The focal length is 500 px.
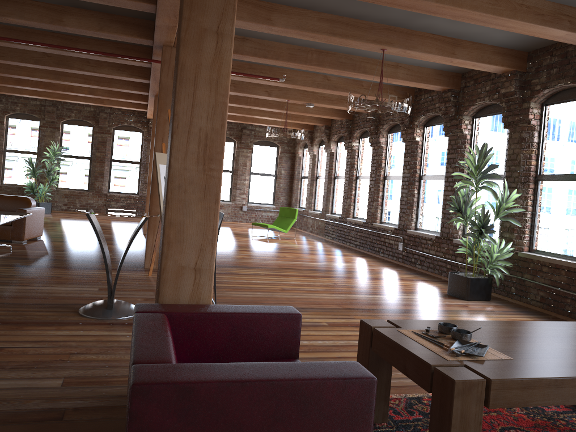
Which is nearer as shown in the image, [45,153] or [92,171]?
[45,153]

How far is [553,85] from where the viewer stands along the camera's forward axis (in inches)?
247

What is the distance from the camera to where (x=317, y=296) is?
6.09 meters

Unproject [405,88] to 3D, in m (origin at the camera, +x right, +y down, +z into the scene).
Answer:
(2.23, -2.43, 9.47)

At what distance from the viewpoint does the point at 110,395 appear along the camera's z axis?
2897 mm

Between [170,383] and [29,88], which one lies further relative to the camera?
[29,88]

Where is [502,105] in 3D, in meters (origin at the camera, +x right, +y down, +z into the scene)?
(3.09, -1.59, 7.16)

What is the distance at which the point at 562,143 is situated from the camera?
6.40m

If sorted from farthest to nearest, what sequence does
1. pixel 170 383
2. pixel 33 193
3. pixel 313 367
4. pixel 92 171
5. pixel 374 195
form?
pixel 92 171 > pixel 33 193 > pixel 374 195 > pixel 313 367 > pixel 170 383

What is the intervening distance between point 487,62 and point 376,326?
16.7ft

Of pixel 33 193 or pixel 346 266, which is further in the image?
pixel 33 193

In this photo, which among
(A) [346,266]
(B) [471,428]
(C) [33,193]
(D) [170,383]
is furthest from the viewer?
(C) [33,193]

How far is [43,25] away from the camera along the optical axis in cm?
646

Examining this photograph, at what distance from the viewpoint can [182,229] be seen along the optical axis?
8.90 ft

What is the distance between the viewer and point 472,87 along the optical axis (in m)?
7.84

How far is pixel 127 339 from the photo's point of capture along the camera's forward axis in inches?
154

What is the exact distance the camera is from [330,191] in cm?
1379

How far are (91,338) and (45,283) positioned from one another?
2.10 m

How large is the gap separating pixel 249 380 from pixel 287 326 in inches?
38.0

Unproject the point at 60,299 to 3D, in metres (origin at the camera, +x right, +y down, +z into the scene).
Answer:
(-2.21, 0.81, 4.94)

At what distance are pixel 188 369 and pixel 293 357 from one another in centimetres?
103

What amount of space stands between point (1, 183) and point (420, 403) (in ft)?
49.2

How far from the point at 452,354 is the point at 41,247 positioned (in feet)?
24.2
